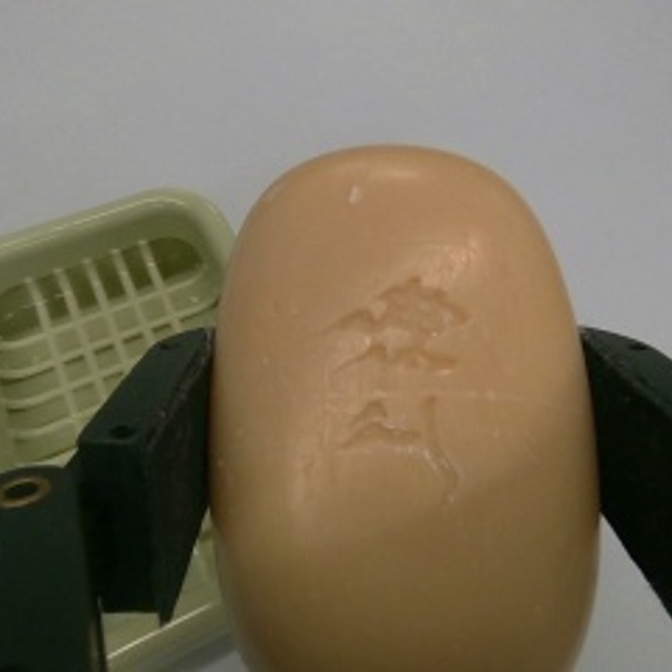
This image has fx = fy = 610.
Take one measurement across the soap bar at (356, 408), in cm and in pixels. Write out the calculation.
Physical size: about 5.1 cm
Edge pixels: (214, 408), (589, 408)
Apparent size = 589 - 214 = 375 px
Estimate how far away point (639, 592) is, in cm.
16.9
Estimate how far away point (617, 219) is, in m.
0.23
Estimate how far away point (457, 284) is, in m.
0.08
